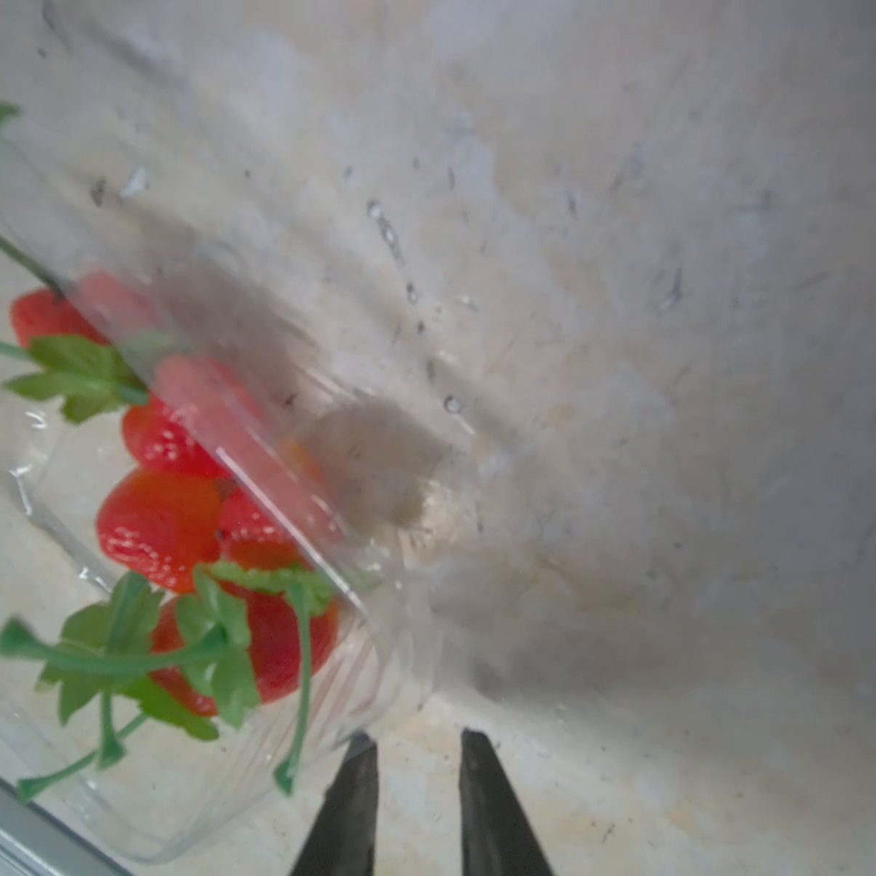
<question>To center the gripper on the red strawberry seen at (160, 512), go left or right?</question>
<answer>left</answer>
<question>I want to point straight at the red strawberry seen at (160, 512). In my camera view, up or down?</question>
<answer>up</answer>
<question>how far in front of the tool tip is the red strawberry seen at (160, 512), along the approach</question>
<answer>0.012 m</answer>
